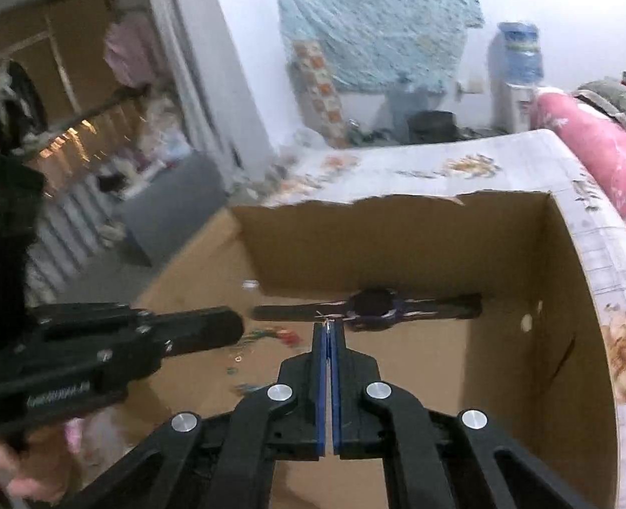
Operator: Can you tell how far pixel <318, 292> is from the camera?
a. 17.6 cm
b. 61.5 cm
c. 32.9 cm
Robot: c. 32.9 cm
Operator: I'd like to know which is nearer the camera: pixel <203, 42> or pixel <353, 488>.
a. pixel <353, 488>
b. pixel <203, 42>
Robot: a. pixel <353, 488>
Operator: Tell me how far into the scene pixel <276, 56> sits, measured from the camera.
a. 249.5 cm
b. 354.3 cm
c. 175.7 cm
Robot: c. 175.7 cm
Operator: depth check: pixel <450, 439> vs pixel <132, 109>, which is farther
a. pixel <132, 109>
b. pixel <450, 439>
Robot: a. pixel <132, 109>
